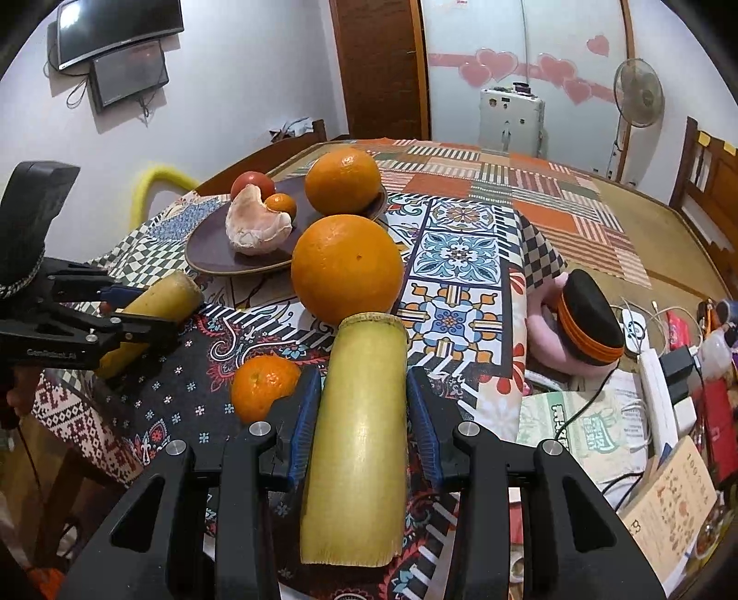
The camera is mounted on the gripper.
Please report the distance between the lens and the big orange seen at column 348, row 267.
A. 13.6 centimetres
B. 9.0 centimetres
A
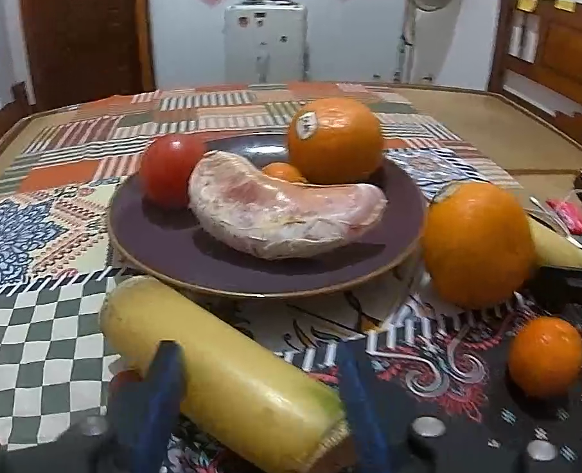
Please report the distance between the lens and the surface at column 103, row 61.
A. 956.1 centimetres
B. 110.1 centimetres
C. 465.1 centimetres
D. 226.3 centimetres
D
